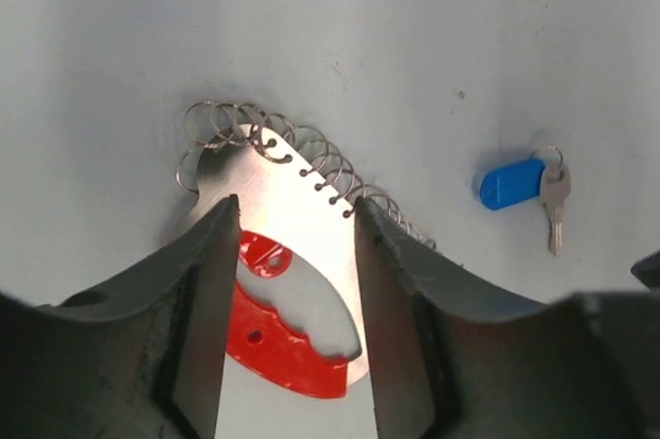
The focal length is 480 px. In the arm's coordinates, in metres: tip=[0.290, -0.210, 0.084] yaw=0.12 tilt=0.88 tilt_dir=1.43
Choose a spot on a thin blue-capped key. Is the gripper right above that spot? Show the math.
Thin blue-capped key: at (513, 184)
Spot straight below the gripper: (250, 185)
Gap right in the picture ≈ 0.140 m
Gap up in the picture ≈ -0.005 m
Picture right, in the arm's axes = (cos(yaw), sin(yaw)) = (cos(0.12), sin(0.12)) = (0.993, 0.120)
Picture up, in the arm's axes = (-sin(yaw), cos(yaw)) = (-0.120, 0.993)
Move = gap right × picture right + gap up × picture up = 0.140 × (0.993, 0.120) + (-0.005) × (-0.120, 0.993) = (0.140, 0.012) m
New position = tip + move = (0.290, -0.210) + (0.140, 0.012) = (0.430, -0.198) m
Length of the move = √(0.140² + 0.012²) = 0.141 m
Lined up (within 0.02 m)? 0.141 ≥ 0.02, so no
